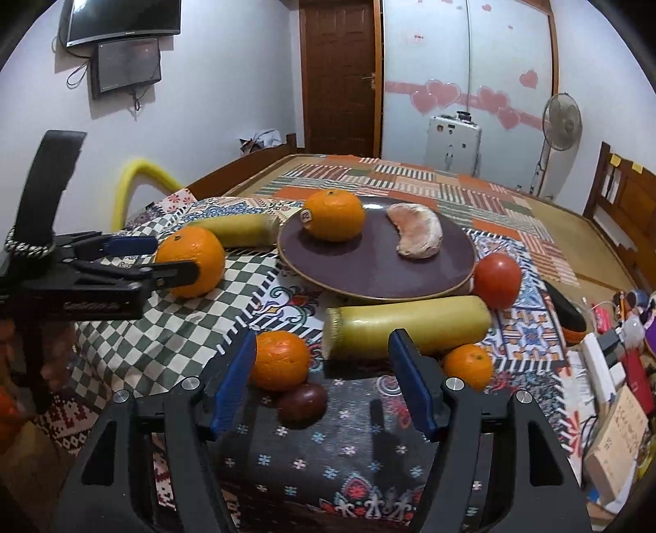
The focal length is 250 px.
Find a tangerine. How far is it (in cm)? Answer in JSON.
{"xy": [281, 367], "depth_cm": 12.6}
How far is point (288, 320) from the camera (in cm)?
18.7
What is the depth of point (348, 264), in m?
0.228
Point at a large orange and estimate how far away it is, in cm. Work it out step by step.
Pixel: (333, 213)
Edges: (302, 210), (364, 220)
Span in pixels = sqrt((364 - 302)^2 + (220 - 210)^2) = 63 px
Actual span ≈ 6.0 cm
Distance from the camera = focal length * actual span / span in pixels = 250 * 6.0 / 63 = 23.8 cm
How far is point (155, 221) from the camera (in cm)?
36.0
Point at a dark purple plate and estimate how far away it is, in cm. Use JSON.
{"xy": [365, 267], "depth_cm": 22.3}
